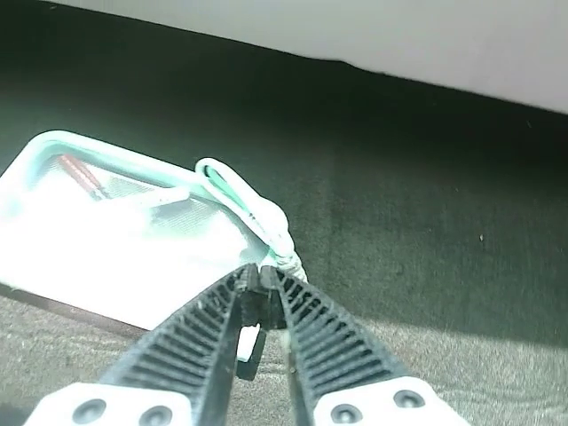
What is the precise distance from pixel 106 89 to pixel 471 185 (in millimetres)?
355

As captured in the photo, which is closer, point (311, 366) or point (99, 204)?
point (311, 366)

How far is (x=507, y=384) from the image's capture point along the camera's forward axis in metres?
0.32

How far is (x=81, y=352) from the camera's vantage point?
29.0 cm

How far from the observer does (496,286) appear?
351 mm

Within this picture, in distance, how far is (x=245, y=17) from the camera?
35.2 cm

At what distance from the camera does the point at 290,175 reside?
364 mm

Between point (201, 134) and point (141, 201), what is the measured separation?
82 mm

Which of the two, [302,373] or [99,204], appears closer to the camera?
[302,373]

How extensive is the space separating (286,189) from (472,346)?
0.666 feet

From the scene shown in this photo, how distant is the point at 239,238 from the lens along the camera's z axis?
337 mm

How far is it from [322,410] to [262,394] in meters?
0.24

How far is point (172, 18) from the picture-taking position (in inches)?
14.60

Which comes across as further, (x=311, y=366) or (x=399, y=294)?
(x=399, y=294)

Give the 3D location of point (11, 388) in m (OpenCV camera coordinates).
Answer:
(-0.193, 0.119, 0.270)

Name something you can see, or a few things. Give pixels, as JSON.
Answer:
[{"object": "coiled cord", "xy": [276, 238]}]

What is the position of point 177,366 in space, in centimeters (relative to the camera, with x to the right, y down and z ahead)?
(-2.6, 3.4, 8.8)

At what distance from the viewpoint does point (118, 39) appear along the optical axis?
1.287 ft
